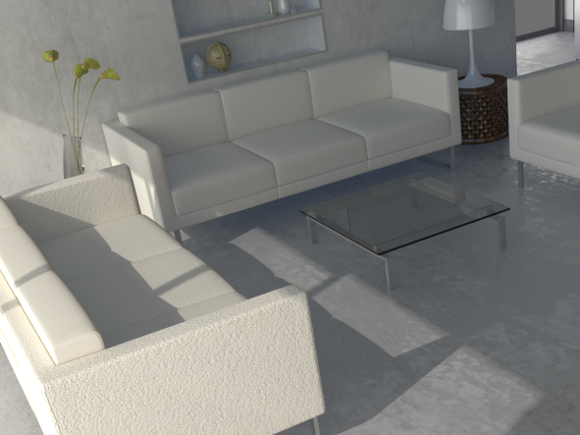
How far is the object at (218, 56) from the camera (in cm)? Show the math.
Endpoints: (219, 41), (219, 72)
Physical size ≈ 18.3 cm
Size in pixels = 72 - 41 = 31 px
Focal length ≈ 870 px
Depth = focal length * physical size / size in pixels = 870 * 18.3 / 31 = 513.6 cm
